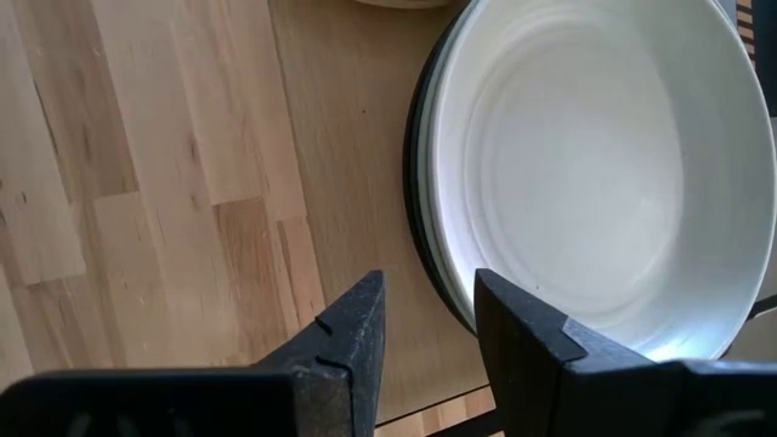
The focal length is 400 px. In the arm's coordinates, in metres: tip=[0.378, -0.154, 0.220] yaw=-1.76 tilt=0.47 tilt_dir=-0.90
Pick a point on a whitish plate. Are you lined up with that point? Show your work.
Whitish plate: at (588, 164)
Going straight down, the gripper lands at: (364, 257)
Gap right in the picture ≈ 0.105 m
Gap up in the picture ≈ 0.044 m
Picture right, in the arm's axes = (cos(yaw), sin(yaw)) = (cos(-1.76), sin(-1.76)) = (-0.188, -0.982)
Picture up, in the arm's axes = (-sin(yaw), cos(yaw)) = (0.982, -0.188)
Move = gap right × picture right + gap up × picture up = 0.105 × (-0.188, -0.982) + 0.044 × (0.982, -0.188) = (0.023, -0.111) m
Goal = tip + move = (0.378, -0.154) + (0.023, -0.111) = (0.401, -0.265) m
Length of the move = √(0.023² + (-0.111)²) = 0.113 m
Lined up (within 0.02 m)? 0.113 ≥ 0.02, so no
